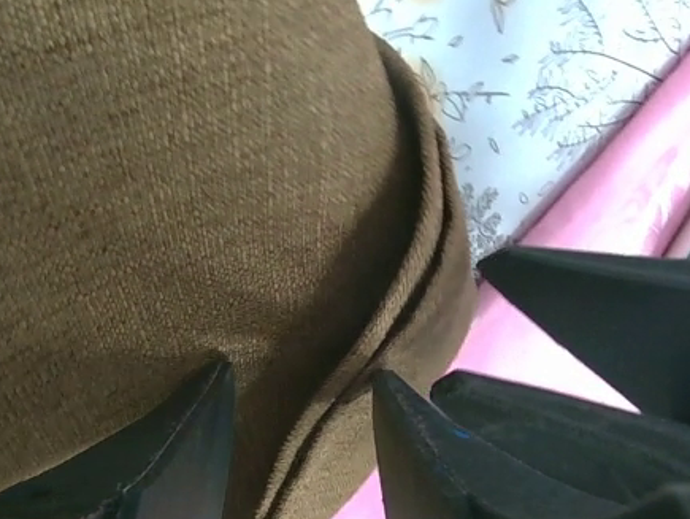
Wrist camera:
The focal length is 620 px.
In this image, the depth of the spot at pixel (611,362) is roughly 169mm.
The camera is separated from the spot at pixel (181,0) by 88mm.
In the real scene, the spot at pixel (611,362) and the spot at pixel (259,138) are separated by 115mm, point to point.
